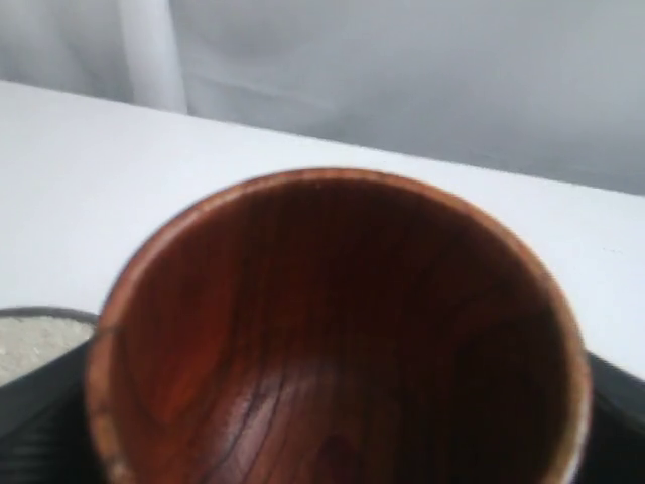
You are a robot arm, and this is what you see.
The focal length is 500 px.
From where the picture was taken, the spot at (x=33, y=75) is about 774 millimeters away.
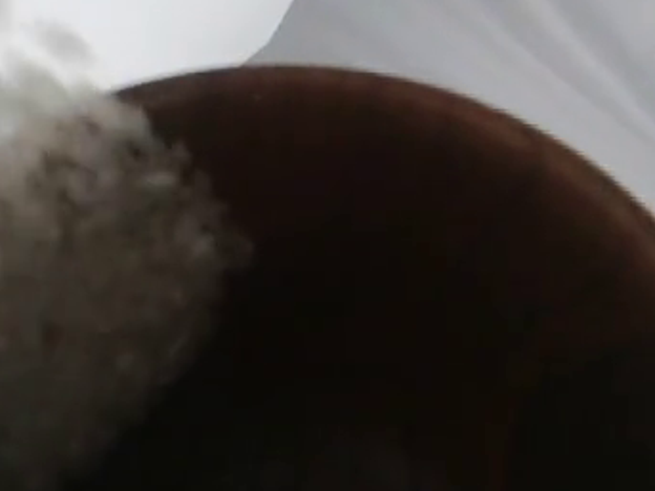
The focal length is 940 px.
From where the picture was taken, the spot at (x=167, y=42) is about 527 millimeters away.
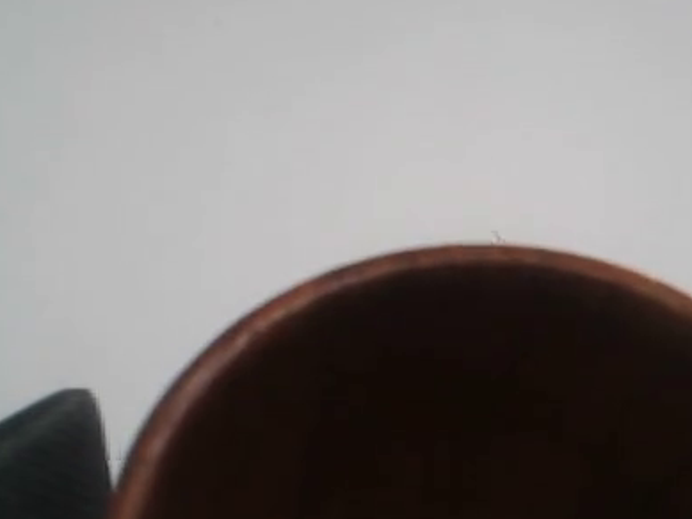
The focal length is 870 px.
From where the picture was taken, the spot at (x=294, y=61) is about 272 millimeters away.
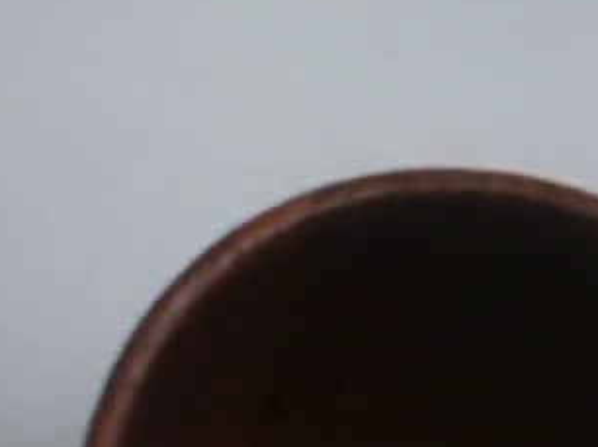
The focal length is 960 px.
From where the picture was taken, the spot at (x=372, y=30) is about 224 millimeters away.
